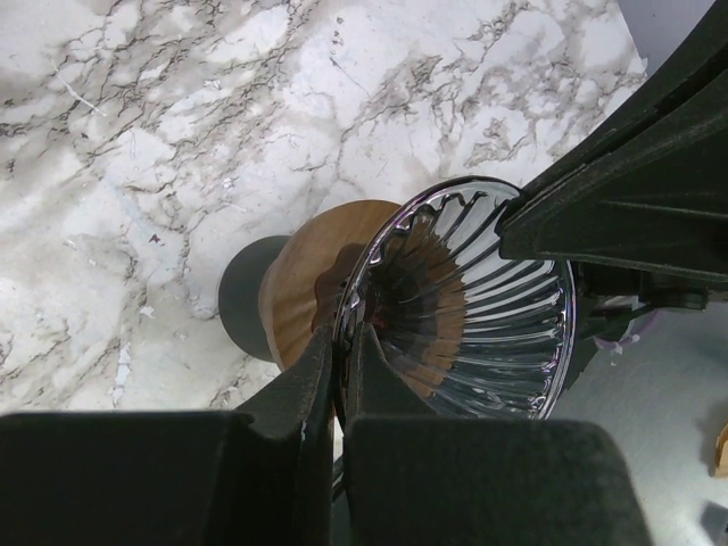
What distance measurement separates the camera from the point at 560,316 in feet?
0.604

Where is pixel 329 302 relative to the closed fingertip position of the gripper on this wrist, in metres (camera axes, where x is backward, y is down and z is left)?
(-0.038, -0.009, 0.009)

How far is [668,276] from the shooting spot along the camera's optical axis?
36.3 centimetres

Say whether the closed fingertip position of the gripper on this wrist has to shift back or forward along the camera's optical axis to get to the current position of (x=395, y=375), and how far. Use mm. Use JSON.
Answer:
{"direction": "back", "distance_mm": 50}

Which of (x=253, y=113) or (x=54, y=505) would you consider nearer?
(x=54, y=505)

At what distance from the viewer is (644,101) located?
0.137m

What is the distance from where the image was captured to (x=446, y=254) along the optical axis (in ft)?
0.582

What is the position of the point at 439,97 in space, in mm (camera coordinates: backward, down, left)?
(-401, -164, -65)

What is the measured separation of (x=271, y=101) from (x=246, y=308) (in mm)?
153

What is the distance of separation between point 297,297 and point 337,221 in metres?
0.036

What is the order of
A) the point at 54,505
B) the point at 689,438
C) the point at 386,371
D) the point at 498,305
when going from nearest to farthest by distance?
the point at 54,505, the point at 386,371, the point at 498,305, the point at 689,438

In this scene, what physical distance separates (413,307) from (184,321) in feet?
0.576

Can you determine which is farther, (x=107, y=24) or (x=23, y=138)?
(x=107, y=24)

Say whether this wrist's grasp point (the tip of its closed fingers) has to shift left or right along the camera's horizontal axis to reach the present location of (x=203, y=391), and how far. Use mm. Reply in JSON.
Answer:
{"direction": "left", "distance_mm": 105}

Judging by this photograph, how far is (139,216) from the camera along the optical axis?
28.4 cm

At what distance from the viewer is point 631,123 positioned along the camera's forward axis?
0.452 ft

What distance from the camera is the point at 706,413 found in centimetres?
60.3

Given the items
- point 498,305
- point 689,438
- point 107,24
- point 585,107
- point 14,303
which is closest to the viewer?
point 498,305

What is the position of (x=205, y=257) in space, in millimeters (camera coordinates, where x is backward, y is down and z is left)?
(-303, -14, 111)

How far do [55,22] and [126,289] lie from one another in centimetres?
16.5

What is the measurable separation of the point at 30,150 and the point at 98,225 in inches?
2.14

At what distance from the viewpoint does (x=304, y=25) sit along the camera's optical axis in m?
0.340

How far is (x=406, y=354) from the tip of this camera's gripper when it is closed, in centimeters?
5.1

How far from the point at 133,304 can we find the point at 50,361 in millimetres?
55

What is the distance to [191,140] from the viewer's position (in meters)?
0.300

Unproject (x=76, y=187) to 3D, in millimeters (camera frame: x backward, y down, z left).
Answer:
(-268, -56, 177)
